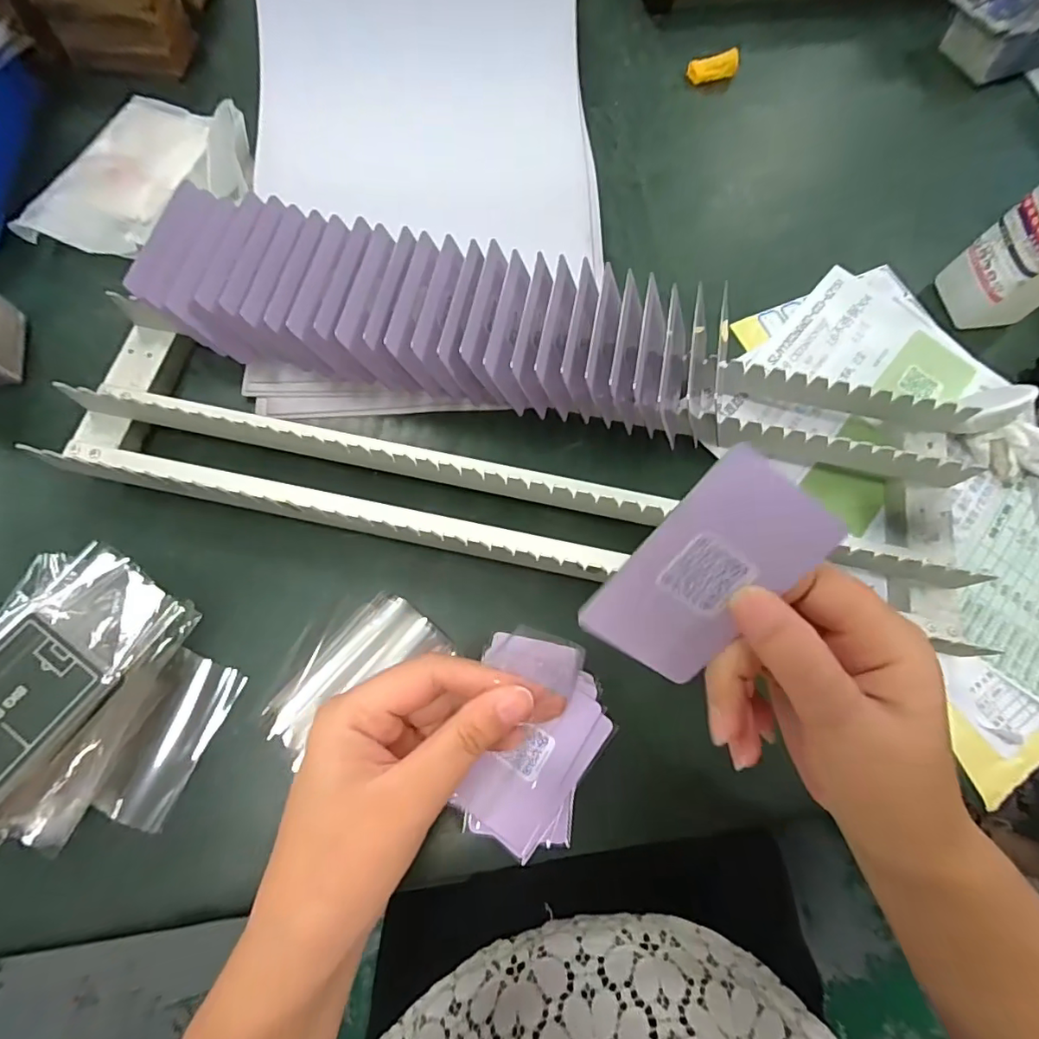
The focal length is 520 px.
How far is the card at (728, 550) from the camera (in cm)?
18.6
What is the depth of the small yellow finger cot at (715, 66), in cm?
48.8
